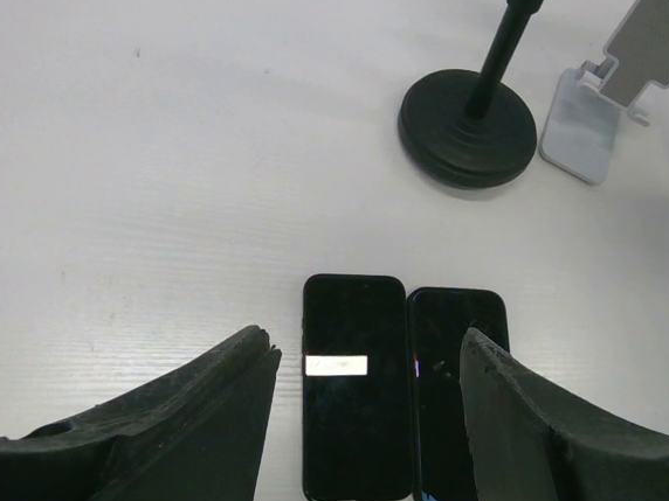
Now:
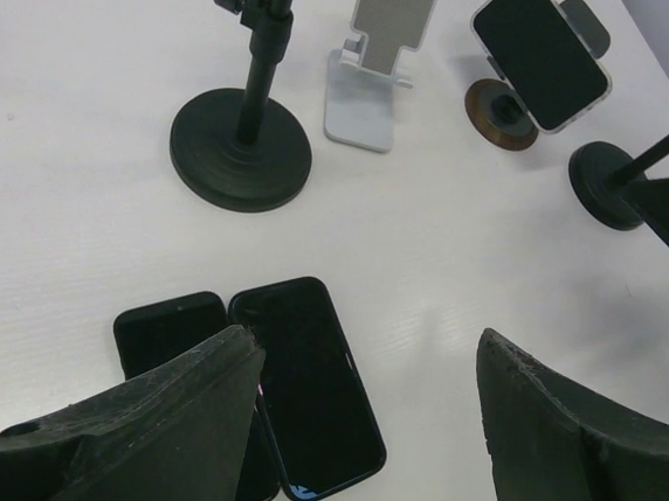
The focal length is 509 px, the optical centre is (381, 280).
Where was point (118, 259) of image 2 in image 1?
[323, 223]
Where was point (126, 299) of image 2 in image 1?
[322, 262]
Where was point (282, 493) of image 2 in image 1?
[412, 497]
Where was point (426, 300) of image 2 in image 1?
[598, 350]
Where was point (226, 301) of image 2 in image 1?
[407, 292]
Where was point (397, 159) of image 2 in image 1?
[604, 194]
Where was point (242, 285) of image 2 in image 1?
[427, 280]
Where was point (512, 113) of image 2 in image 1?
out of view
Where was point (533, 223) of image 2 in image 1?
out of view
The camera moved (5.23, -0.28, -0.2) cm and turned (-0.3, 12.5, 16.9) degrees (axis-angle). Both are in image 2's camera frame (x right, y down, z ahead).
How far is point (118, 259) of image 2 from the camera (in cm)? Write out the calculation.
In image 1: (323, 223)
Lens distortion: small
Corrected for the turn = (323, 223) rotated by (0.3, -12.5, -16.9) degrees = (192, 254)
Disparity in x = 192 − 118 = 74 px
Pixels from centre = 192 − 381 = -189 px
Depth = (focal length × move right − pixels from centre × move ahead) ÷ disparity = (509 × 5.23 − (-189) × (-0.2)) ÷ 74 = (2662.07 − 37.8) ÷ 74 = 2624.27 ÷ 74 = 35.5 cm
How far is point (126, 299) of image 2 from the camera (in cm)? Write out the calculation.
In image 1: (322, 262)
Lens distortion: small
Corrected for the turn = (322, 262) rotated by (0.3, -12.5, -16.9) degrees = (203, 294)
Disparity in x = 203 − 126 = 77 px
Pixels from centre = 203 − 381 = -178 px
Depth = (focal length × move right − pixels from centre × move ahead) ÷ disparity = (509 × 5.23 − (-178) × (-0.2)) ÷ 77 = (2662.07 − 35.6) ÷ 77 = 2626.47 ÷ 77 = 34.1 cm
